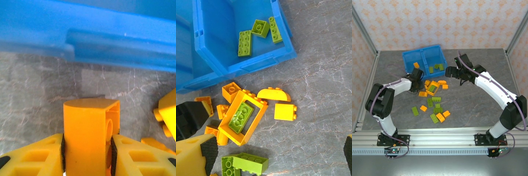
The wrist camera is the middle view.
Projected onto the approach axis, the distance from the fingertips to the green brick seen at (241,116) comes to 19.1 cm.
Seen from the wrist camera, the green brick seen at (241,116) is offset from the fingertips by 8.8 cm to the left.
